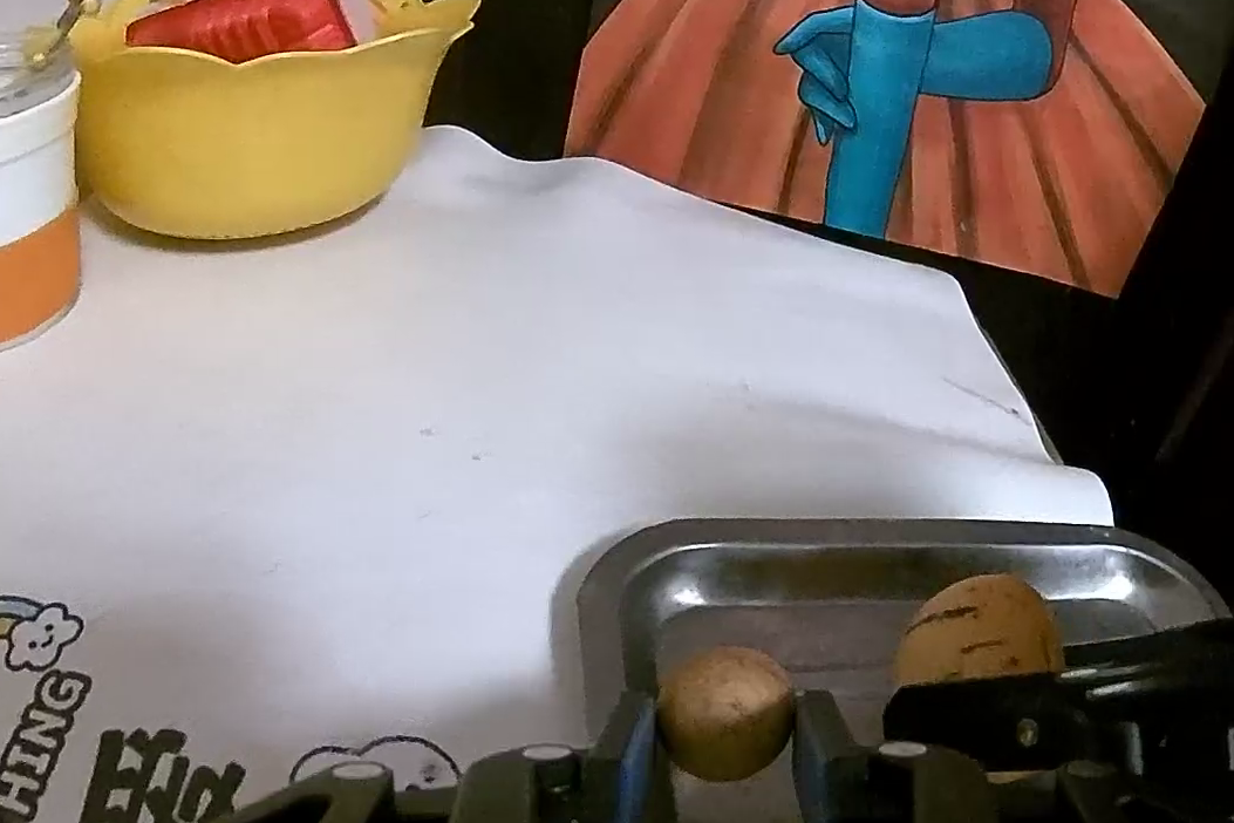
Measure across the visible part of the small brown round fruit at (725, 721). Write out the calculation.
Physical size ≈ 2.6 cm
Opposite edges: (725, 645), (725, 782)
Apparent size = 782 − 645 = 137 px
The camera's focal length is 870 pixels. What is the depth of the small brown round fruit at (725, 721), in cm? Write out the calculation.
Depth = focal length × physical size / apparent size = 870 × 2.6 / 137 = 16.5 cm
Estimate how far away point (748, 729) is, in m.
0.157
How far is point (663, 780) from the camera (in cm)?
18.2
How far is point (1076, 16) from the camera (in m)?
0.653
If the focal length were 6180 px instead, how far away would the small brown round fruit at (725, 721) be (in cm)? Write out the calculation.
Depth = focal length × physical size / apparent size = 6180 × 2.6 / 137 = 117.3 cm
